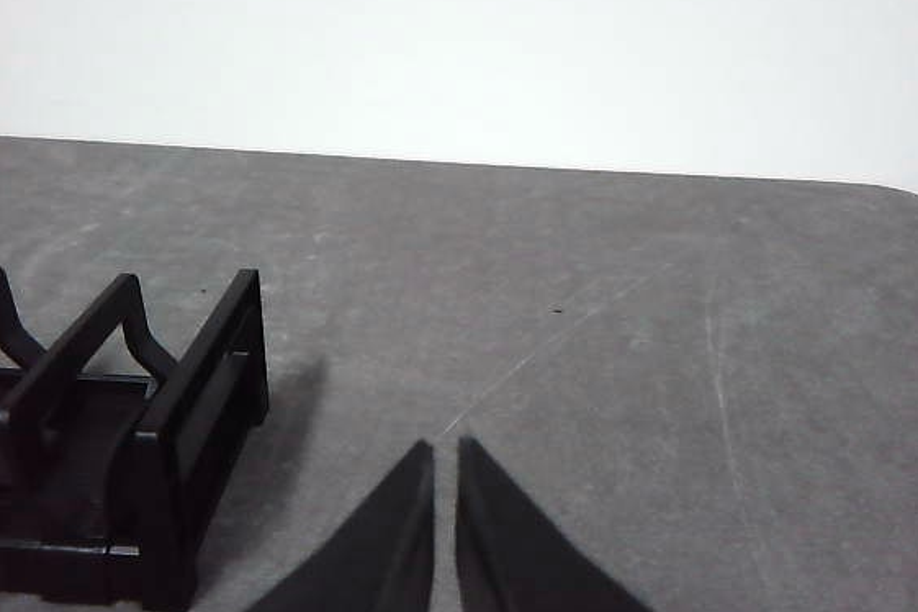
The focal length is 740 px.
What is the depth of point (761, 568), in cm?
28.9
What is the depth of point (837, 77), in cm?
67.9
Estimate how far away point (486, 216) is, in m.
0.605
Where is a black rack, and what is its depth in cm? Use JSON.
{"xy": [67, 517], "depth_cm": 26.0}
